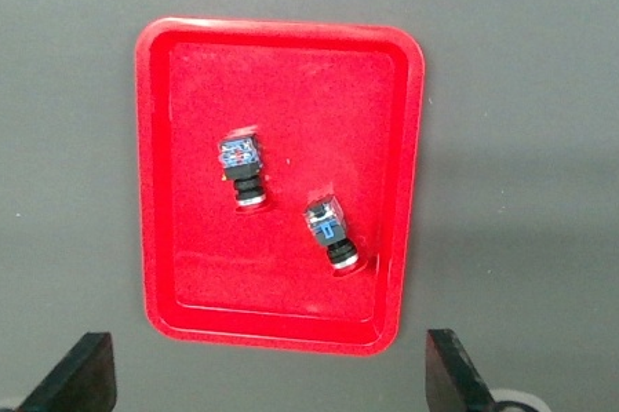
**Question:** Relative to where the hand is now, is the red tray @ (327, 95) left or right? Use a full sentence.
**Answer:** To bring the tool in line with the red tray, nudge it right.

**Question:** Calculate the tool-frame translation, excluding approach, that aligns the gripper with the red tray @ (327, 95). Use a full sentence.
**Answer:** To line the gripper up with the red tray @ (327, 95) in its own frame, it should move 0.030 m to the right and 0.097 m up.

